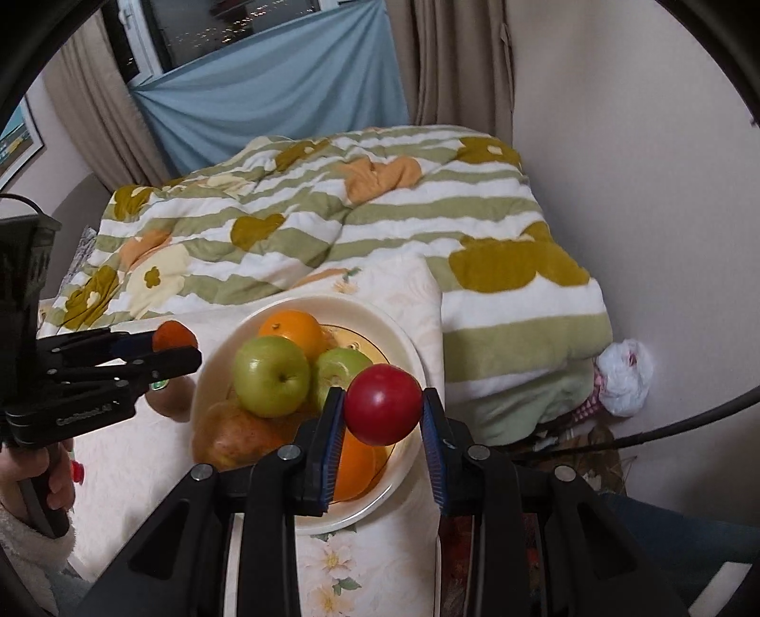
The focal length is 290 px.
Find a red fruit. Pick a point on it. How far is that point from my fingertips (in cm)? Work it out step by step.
Where the fingertips would meet: pixel (383, 405), depth ≈ 12.9 cm
Red fruit: pixel (384, 397), depth ≈ 10.5 cm
Ahead = object depth - fingertip depth = 10.5 - 12.9 = -2.4 cm
Right of the fingertips ≈ 0.0 cm
Down from the fingertips ≈ -1.0 cm
Total distance = √(ahead² + right² + down²) = √((-2.4)² + 0.0² + (-1.0)²) = 2.6 cm
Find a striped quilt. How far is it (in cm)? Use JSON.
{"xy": [151, 243], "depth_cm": 72.8}
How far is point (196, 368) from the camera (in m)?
0.161
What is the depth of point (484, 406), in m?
0.443
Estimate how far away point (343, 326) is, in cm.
26.0
